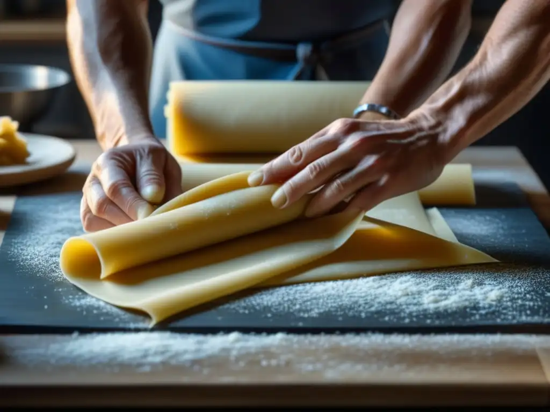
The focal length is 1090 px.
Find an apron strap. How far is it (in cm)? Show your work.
Pixel: (291, 51)
Edges: (167, 21), (389, 32)
Apparent size = √((389 − 167)² + (32 − 21)²) = 222 px
True size ≈ 32.0 cm
Distance from the camera = focal length × true size ÷ apparent size = 1090 × 32.0 ÷ 222 = 157.1 cm
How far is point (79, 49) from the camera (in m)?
1.50
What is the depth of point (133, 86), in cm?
143.8
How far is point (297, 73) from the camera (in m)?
1.57
